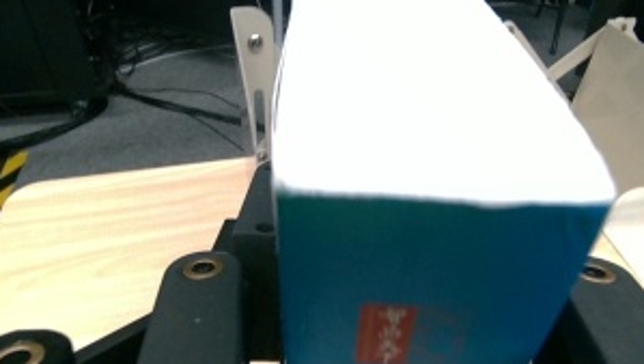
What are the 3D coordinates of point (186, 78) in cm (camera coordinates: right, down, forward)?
(-50.9, -39.0, 175.0)

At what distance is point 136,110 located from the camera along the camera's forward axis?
157.3cm

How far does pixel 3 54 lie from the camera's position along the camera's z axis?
1361 millimetres

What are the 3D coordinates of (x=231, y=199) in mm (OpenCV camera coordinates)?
(-75, 14, 389)

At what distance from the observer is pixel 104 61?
1.614 meters

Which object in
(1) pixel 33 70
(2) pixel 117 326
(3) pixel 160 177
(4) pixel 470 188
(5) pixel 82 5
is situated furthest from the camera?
(5) pixel 82 5

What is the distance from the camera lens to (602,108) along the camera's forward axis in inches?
12.84

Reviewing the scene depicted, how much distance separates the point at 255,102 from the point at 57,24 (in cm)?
135.9

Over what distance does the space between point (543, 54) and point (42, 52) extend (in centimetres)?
186.2

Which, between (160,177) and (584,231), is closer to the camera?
(584,231)

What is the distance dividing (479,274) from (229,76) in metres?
1.802

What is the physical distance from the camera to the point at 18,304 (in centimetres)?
30.8

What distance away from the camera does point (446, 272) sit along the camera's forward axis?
55 millimetres

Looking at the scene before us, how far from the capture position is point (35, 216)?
0.369 meters

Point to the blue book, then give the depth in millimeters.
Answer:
(423, 238), 52 millimeters

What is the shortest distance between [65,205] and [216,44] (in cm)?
168.9

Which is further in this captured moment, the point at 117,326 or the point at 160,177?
the point at 160,177

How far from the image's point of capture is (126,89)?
5.396 ft
